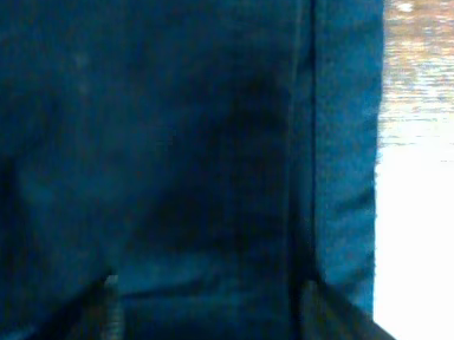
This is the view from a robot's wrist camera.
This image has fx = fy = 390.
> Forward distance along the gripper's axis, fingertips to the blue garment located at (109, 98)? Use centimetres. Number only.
1.7
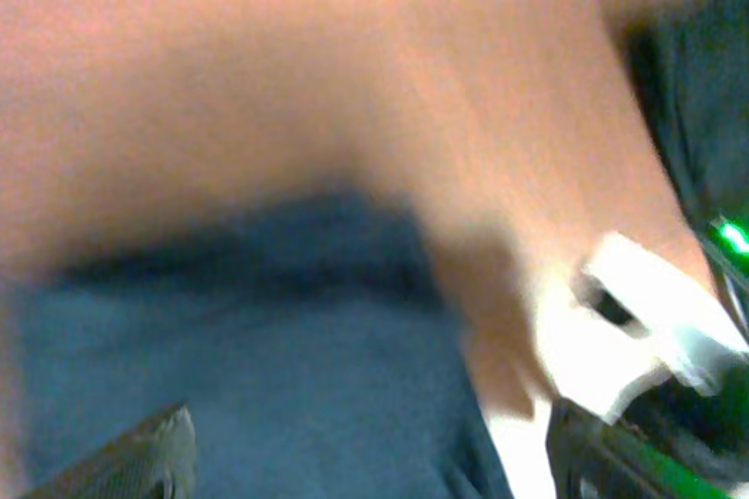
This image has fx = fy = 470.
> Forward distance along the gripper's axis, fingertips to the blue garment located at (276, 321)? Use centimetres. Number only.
16.8
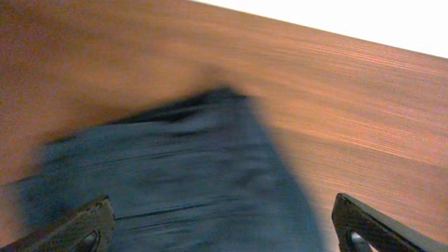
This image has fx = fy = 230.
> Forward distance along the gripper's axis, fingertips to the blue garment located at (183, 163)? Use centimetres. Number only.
15.5
